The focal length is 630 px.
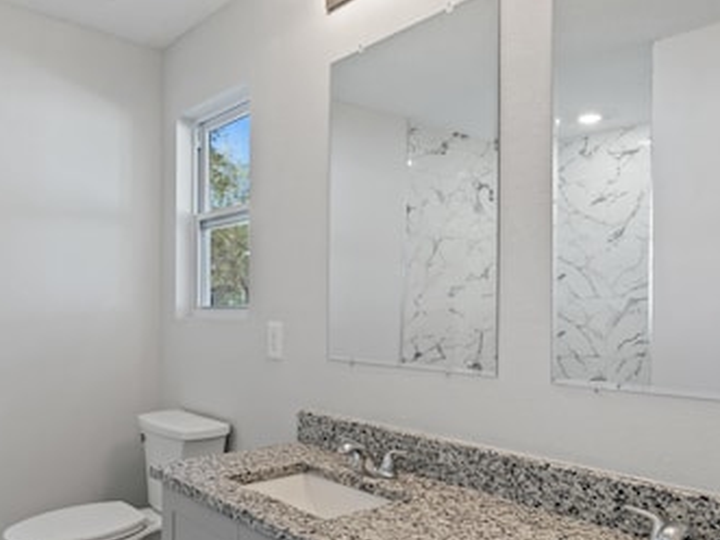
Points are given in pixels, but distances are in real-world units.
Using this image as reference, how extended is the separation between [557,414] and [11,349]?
202 centimetres

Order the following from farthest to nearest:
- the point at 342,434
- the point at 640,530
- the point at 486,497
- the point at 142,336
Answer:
the point at 142,336 > the point at 342,434 > the point at 486,497 > the point at 640,530

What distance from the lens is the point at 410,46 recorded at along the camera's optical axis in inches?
69.9

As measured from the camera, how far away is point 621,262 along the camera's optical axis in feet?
4.26

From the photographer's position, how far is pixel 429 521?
1219 millimetres

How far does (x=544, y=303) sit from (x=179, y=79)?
6.51 ft

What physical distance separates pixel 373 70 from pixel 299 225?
0.53 metres

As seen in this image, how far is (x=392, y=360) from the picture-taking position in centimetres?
175

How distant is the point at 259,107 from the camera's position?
7.45 ft

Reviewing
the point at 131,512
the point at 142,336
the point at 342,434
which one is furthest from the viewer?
the point at 142,336

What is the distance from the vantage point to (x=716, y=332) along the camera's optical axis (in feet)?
3.82

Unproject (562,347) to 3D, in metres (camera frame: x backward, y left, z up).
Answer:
(-1.37, -0.43, -0.17)

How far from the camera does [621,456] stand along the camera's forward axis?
125 cm

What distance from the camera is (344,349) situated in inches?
74.2

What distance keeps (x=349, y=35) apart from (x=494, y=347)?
3.42ft

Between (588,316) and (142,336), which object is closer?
(588,316)

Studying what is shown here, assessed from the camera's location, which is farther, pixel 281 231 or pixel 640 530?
pixel 281 231

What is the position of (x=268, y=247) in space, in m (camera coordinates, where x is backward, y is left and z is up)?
(-2.19, 0.32, 0.07)

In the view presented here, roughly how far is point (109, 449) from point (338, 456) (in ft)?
4.29

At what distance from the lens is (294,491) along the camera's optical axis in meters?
1.63

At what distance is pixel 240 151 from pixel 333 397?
118 centimetres

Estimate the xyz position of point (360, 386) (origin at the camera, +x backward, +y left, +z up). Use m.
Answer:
(-1.83, 0.00, -0.35)

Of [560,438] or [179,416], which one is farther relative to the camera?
[179,416]
